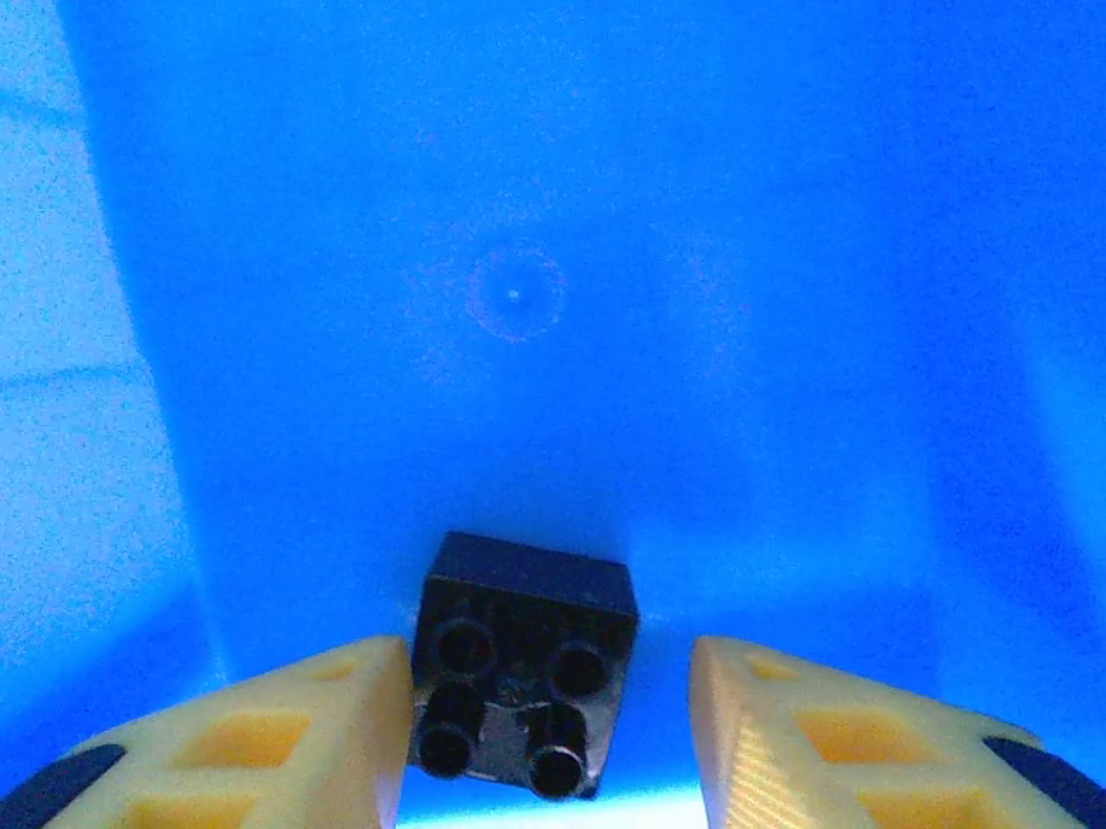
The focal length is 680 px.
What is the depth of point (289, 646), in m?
0.117
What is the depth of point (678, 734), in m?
0.117
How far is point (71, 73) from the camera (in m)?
0.103
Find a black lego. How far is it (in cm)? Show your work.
Location: (519, 665)
Edge pixels: (496, 783), (542, 548)
Span in pixels = √((542 - 496)² + (783 - 548)²) = 239 px
True span ≈ 3.5 cm
Depth = focal length · true span / span in pixels = 680 · 3.5 / 239 = 10.0 cm
